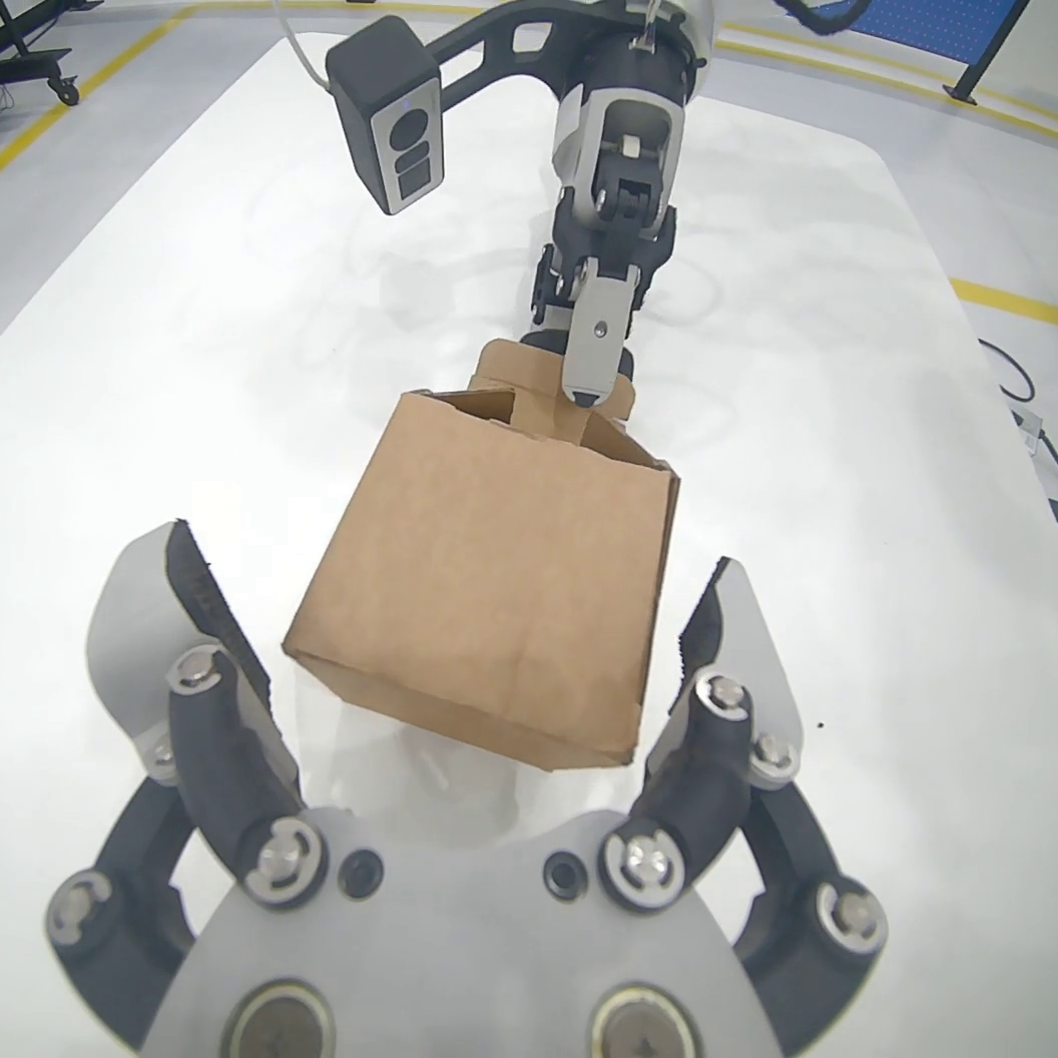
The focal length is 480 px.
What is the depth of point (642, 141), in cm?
18.5
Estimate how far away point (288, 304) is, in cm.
26.8
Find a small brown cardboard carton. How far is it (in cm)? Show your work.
Position in the image: (481, 600)
Edges: (353, 494), (658, 599)
Apparent size = √((658 - 353)² + (599 - 494)²) = 323 px
Real size ≈ 8.1 cm
Distance from the camera = focal length × real size / apparent size = 480 × 8.1 / 323 = 12.0 cm
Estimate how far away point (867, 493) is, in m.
0.24
